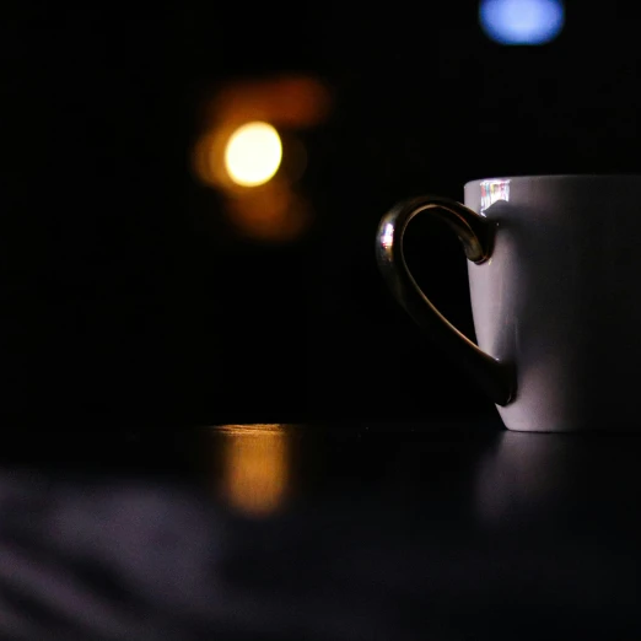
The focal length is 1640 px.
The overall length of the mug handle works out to 75 mm.
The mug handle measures 34 mm across.
